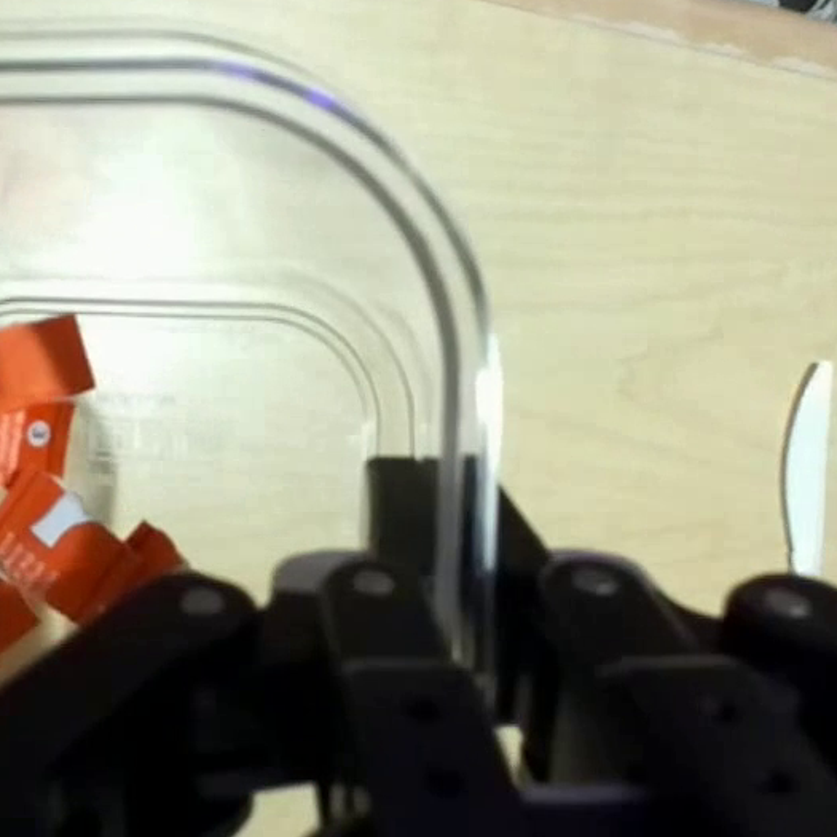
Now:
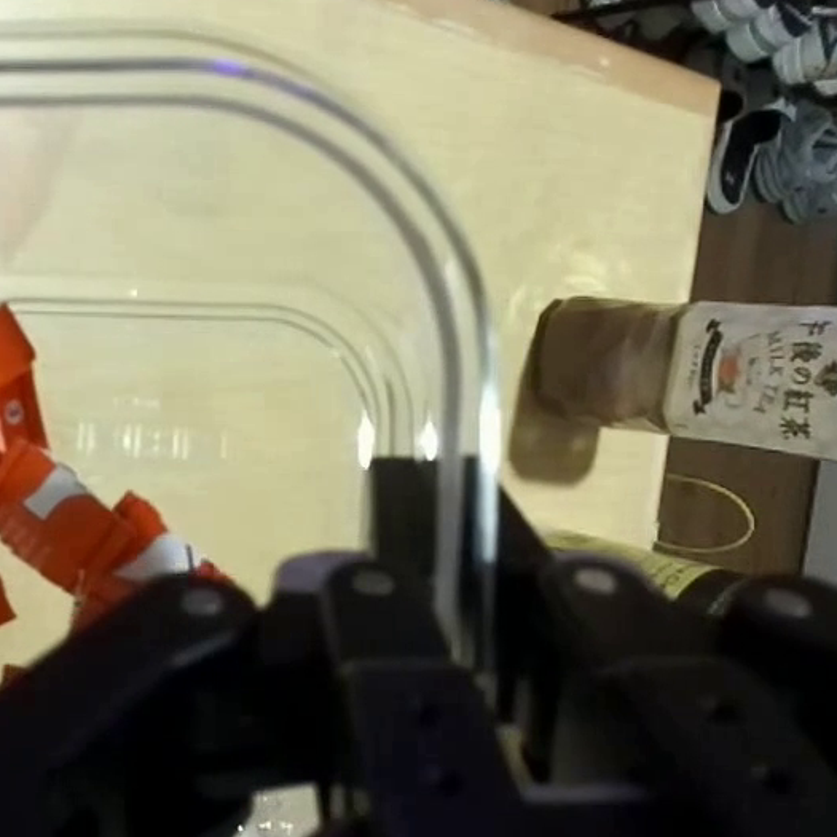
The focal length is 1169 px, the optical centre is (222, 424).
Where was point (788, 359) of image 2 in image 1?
out of view
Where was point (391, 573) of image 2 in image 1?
on the gripper
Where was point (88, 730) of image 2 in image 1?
on the gripper
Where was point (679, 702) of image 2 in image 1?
on the gripper
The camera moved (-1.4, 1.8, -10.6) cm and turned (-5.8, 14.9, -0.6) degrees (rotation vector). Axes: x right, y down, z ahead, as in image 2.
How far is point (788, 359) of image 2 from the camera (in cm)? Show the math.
In image 1: out of view, so can't triangulate
Depth ≈ 45.8 cm
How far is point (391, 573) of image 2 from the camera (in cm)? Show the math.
In image 1: it moves with the camera, so can't triangulate
Depth ≈ 13.2 cm
